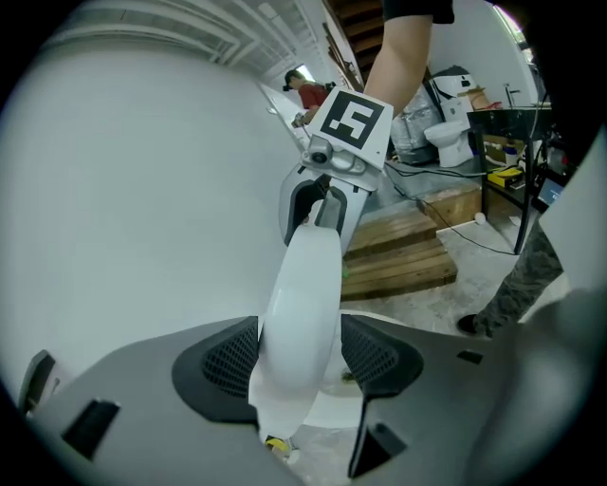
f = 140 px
### Distance from camera: which is greater, point (193, 317) or point (181, 162)? Tell me briefly.
Point (181, 162), I'd say.

### What is the distance between the camera and point (205, 158)? No need to be exact. Tell me briefly.
The depth is 64 centimetres.

### Of point (213, 265) and point (251, 202), which lies nearer to the camera? Tell me briefly.
Point (213, 265) is in front.

### For point (322, 185) and point (195, 125), which is farther from the camera? Tell me briefly.
That would be point (195, 125).

